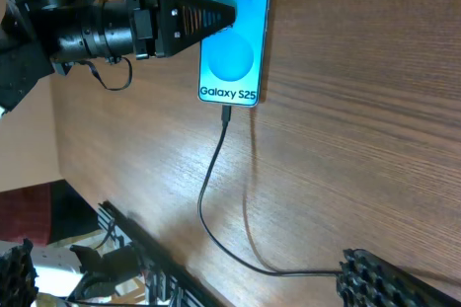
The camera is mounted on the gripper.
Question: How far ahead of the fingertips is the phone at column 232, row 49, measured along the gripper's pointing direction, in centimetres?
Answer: ~30.6cm.

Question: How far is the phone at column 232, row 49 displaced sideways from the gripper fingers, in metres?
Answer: 0.048m right.

